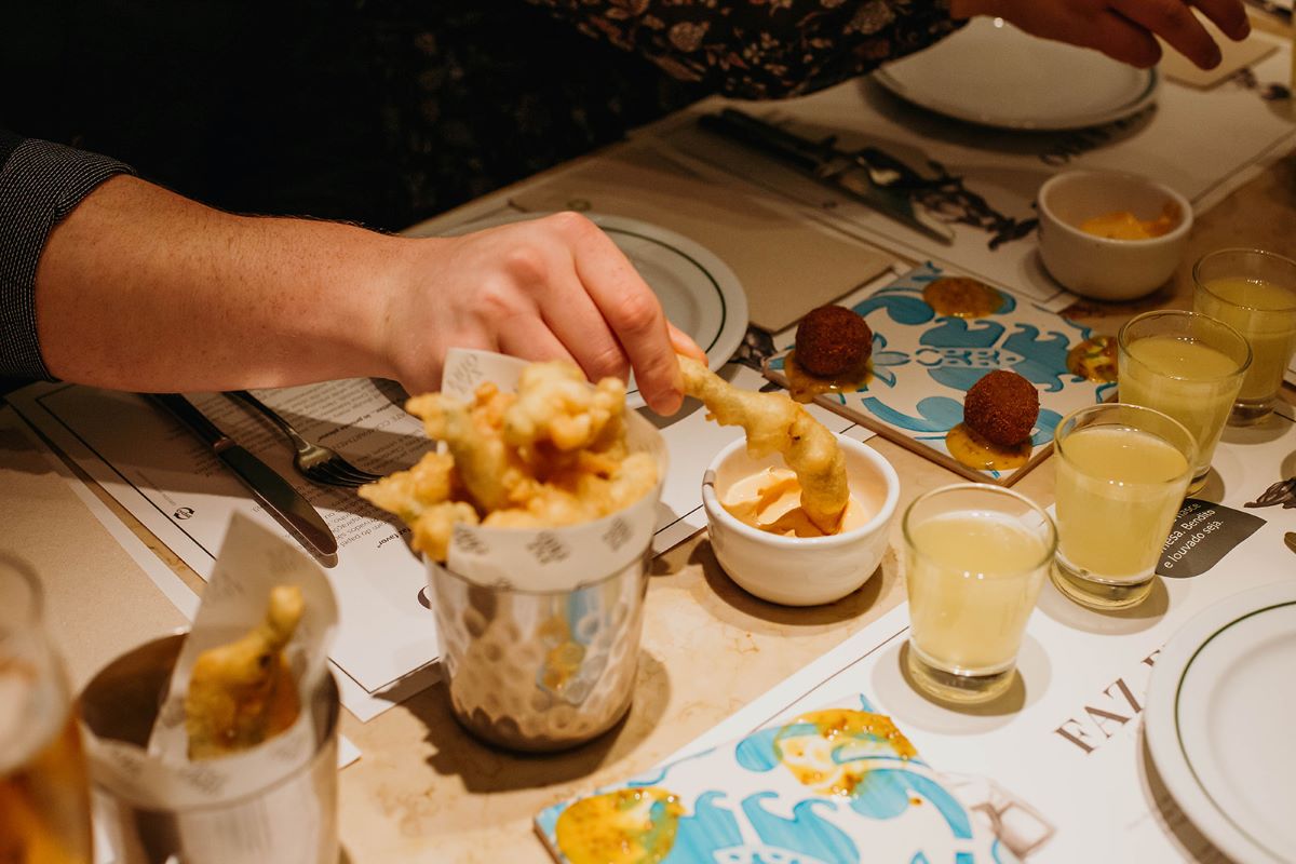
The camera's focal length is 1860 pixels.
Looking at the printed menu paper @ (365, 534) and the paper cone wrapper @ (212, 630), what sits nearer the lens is the paper cone wrapper.
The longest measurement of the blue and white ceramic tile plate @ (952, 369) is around 6in.
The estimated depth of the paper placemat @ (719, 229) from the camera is 38in.
